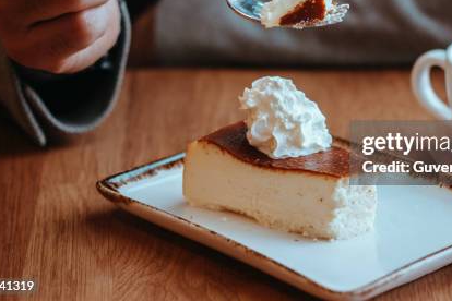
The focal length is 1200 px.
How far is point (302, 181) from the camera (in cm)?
52.2
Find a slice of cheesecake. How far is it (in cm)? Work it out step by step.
Pixel: (278, 185)
Opposite edges: (185, 161), (375, 212)
Span in pixels = sqrt((375 - 185)^2 + (212 - 161)^2) = 197 px
Physical span ≈ 8.7 cm
Depth = focal length * physical span / span in pixels = 1200 * 8.7 / 197 = 53.0 cm
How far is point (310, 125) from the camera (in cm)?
54.3
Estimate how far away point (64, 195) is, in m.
0.580
